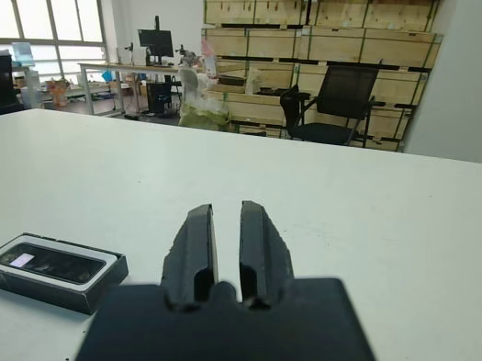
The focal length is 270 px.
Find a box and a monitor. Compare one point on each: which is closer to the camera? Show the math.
Box: at (69, 275), depth ~ 20.6 cm
Monitor: at (159, 39), depth ~ 341.5 cm
Compare the depths: 20.6 < 341.5
Closer: box
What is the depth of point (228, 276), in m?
0.243
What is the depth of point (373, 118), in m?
2.321
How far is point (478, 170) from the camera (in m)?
0.518
